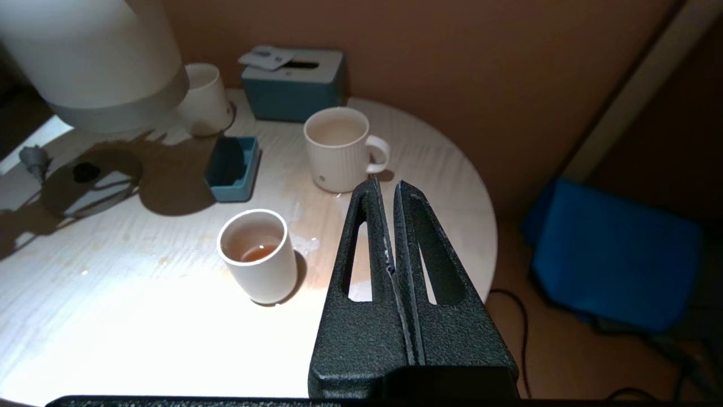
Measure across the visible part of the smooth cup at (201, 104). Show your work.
True size ≈ 13.0 cm
Endpoints: (188, 64), (212, 134)
Size in the image = √((212 - 188)² + (134 - 64)²) = 74 px
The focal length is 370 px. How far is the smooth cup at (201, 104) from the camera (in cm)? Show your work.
Distance from the camera = focal length × true size / size in the image = 370 × 13.0 / 74 = 65.0 cm
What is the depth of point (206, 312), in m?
0.433
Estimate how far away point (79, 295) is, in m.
0.450
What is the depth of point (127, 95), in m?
0.365
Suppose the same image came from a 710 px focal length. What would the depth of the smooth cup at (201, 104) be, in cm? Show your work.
Distance from the camera = focal length × true size / size in the image = 710 × 13.0 / 74 = 124.7 cm
